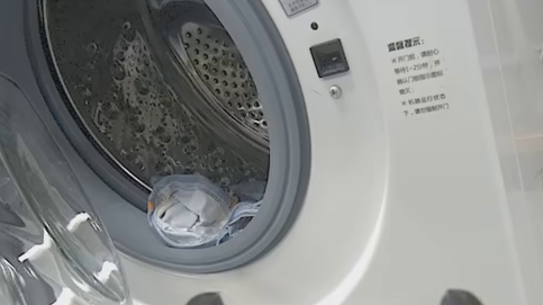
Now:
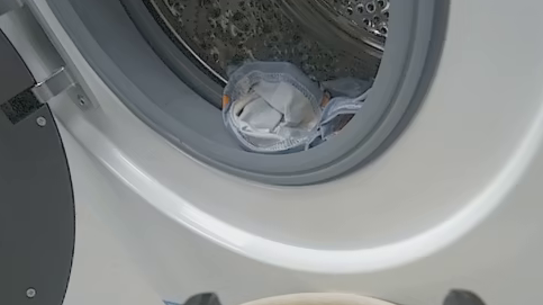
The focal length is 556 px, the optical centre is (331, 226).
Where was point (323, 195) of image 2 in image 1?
[232, 280]
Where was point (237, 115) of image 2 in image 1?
[160, 217]
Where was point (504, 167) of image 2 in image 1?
[361, 255]
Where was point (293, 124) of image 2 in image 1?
[207, 223]
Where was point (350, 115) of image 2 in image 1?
[250, 217]
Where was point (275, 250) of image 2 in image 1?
out of view
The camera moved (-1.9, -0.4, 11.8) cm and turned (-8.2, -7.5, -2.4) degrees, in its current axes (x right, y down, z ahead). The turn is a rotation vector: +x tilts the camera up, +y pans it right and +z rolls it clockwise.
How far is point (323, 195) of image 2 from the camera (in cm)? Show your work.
In image 1: (232, 280)
Lens distortion: small
With the camera's turn undone = (232, 280) rotated by (8.2, 7.5, 2.4) degrees = (306, 197)
Parallax in x = 306 − 323 = -17 px
Pixels from centre = 306 − 331 = -25 px
Depth = (focal length × move right − pixels from centre × move ahead) / parallax = (556 × (-1.9) − (-25) × 11.8) / (-17) = (-1056.4 − (-295)) / (-17) = -761.4 / (-17) = 44.8 cm
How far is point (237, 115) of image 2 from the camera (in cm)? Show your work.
In image 1: (160, 217)
Lens distortion: small
With the camera's turn undone = (160, 217) rotated by (8.2, 7.5, 2.4) degrees = (238, 133)
Parallax in y = 133 − 115 = 18 px
Pixels from centre = 133 − 226 = -93 px
Depth = (focal length × move down − pixels from centre × move ahead) / parallax = (556 × (-0.4) − (-93) × 11.8) / 18 = (-222.4 − (-1097.4)) / 18 = 875 / 18 = 48.6 cm
